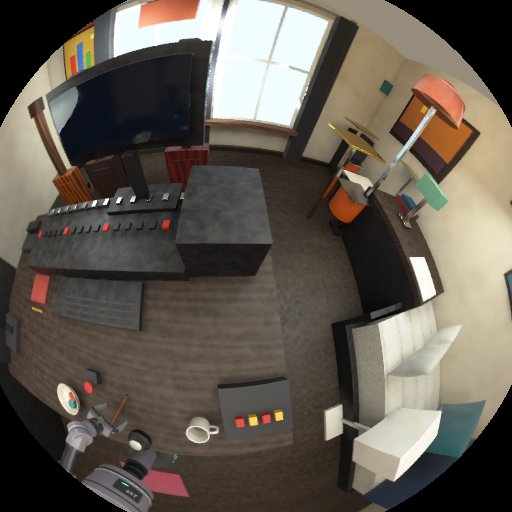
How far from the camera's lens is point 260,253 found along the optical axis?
58.8 centimetres

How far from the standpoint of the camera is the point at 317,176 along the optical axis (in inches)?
105.31

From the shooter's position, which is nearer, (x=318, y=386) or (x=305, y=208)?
(x=318, y=386)

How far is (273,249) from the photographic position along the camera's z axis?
1787 mm

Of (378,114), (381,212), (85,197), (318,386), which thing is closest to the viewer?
(85,197)

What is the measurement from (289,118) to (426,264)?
8.675 feet

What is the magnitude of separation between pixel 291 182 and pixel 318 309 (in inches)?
72.25

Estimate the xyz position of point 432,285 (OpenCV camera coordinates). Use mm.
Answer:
(1766, 295, 1061)

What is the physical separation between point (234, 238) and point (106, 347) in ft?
2.530

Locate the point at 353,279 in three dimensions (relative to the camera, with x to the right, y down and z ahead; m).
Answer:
(1.167, 0.281, 1.830)

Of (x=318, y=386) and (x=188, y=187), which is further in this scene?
(x=318, y=386)

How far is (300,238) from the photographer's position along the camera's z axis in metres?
1.931

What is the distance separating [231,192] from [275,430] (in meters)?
0.967

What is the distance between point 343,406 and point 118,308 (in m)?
1.982

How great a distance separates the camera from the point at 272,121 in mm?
2047

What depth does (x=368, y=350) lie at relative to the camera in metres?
1.064

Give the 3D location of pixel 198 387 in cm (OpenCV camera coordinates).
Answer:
(-23.4, 53.4, 53.2)

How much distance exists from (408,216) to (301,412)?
7.312ft

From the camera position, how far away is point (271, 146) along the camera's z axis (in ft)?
8.432

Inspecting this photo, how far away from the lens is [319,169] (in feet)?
9.269

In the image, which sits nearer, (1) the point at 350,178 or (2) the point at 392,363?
(2) the point at 392,363

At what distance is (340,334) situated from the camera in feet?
4.480

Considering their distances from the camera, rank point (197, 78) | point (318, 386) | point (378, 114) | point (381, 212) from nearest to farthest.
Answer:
1. point (197, 78)
2. point (318, 386)
3. point (381, 212)
4. point (378, 114)
